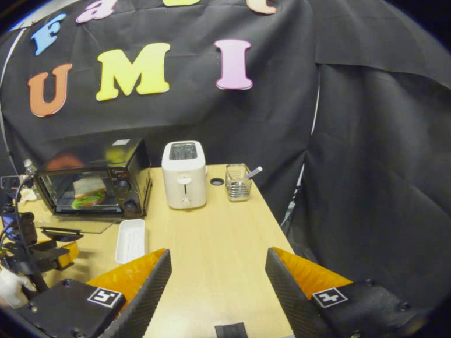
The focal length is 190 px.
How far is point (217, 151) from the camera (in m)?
0.851
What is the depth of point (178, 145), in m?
0.570
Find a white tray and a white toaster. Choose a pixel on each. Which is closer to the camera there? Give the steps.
White tray: pixel (131, 250), depth ≈ 36.9 cm
White toaster: pixel (183, 159), depth ≈ 48.4 cm
Compare the depths: 36.9 < 48.4
Closer: white tray
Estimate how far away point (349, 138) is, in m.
0.588
